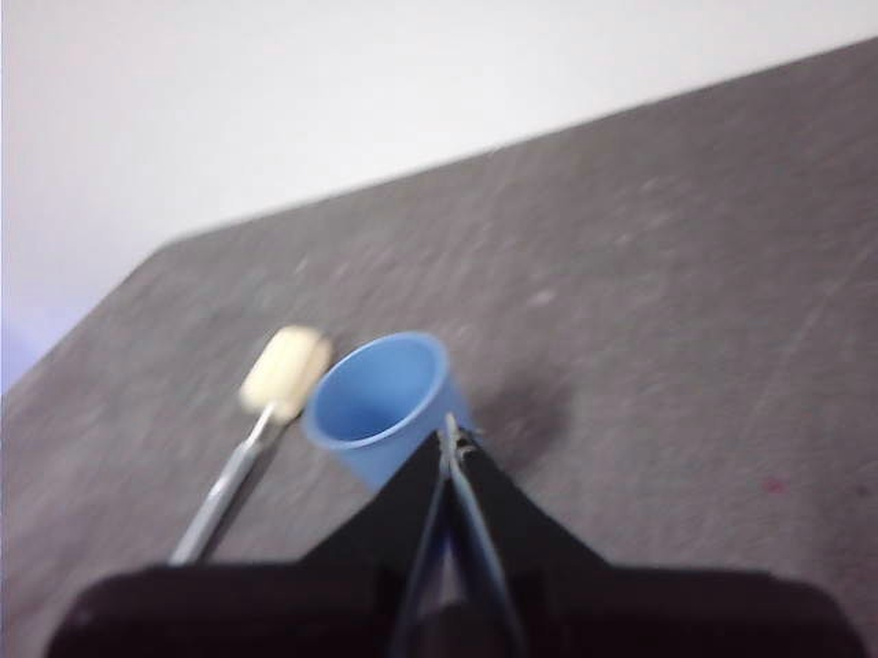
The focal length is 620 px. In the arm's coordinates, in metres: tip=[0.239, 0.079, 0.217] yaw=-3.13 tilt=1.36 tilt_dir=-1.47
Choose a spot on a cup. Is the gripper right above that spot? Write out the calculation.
Cup: pixel (377, 398)
Spot straight below the gripper: below the image
Error right in the image ≈ -0.097 m
Error up in the image ≈ 0.193 m
Image right, in the arm's axes = (cos(yaw), sin(yaw)) = (cos(-3.13), sin(-3.13)) = (-1.000, -0.012)
Image up, in the arm's axes = (-sin(yaw), cos(yaw)) = (0.012, -1.000)
Move = error right × image right + error up × image up = -0.097 × (-1.000, -0.012) + 0.193 × (0.012, -1.000) = (0.099, -0.192) m
New position = tip + move = (0.239, 0.079) + (0.099, -0.192) = (0.338, -0.113) m
Length of the move = √(0.099² + (-0.192)²) = 0.216 m
Lined up (within 0.02 m)? 0.216 ≥ 0.02, so no
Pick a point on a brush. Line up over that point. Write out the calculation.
Brush: pixel (268, 398)
Spot straight below the gripper: below the image
Error right in the image ≈ -0.222 m
Error up in the image ≈ 0.287 m
Image right, in the arm's axes = (cos(yaw), sin(yaw)) = (cos(-3.13), sin(-3.13)) = (-1.000, -0.012)
Image up, in the arm's axes = (-sin(yaw), cos(yaw)) = (0.012, -1.000)
Move = error right × image right + error up × image up = -0.222 × (-1.000, -0.012) + 0.287 × (0.012, -1.000) = (0.225, -0.284) m
New position = tip + move = (0.239, 0.079) + (0.225, -0.284) = (0.464, -0.205) m
Length of the move = √(0.225² + (-0.284)²) = 0.362 m
Lined up already (within 0.02 m)? 0.362 ≥ 0.02, so no
